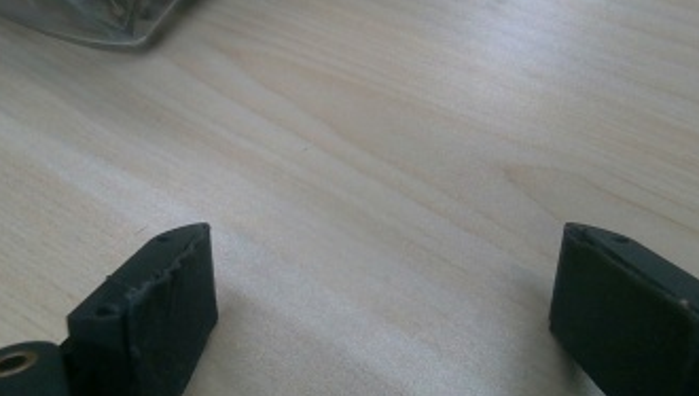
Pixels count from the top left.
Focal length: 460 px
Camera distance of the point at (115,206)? 11.7 cm
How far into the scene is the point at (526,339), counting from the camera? 10.2 cm
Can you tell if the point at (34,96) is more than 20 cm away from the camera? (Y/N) N
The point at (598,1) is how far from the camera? 16.2 cm
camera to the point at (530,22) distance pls 15.5 cm
